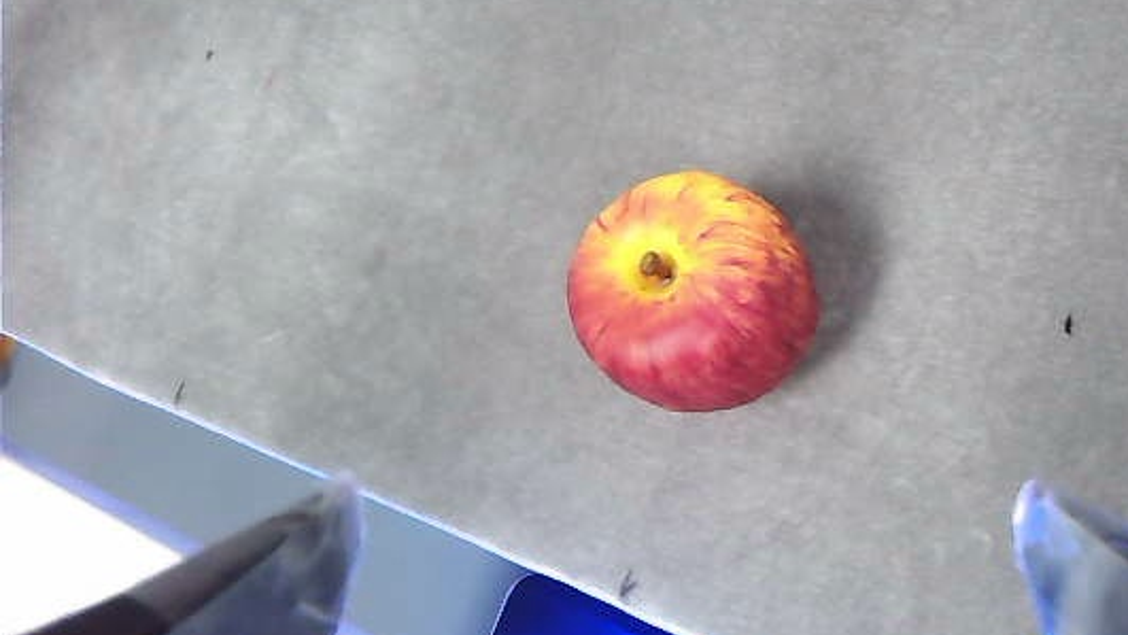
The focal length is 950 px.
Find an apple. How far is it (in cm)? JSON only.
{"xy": [691, 294], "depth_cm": 26.2}
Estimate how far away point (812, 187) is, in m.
0.328
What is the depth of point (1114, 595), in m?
0.090
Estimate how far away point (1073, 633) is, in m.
0.098
